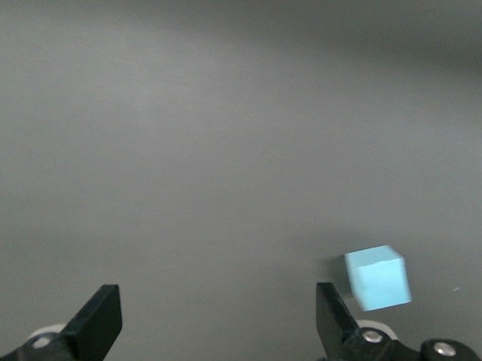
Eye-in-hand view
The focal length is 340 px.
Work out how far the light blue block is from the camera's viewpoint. 44 centimeters
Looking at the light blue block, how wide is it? 7 centimeters
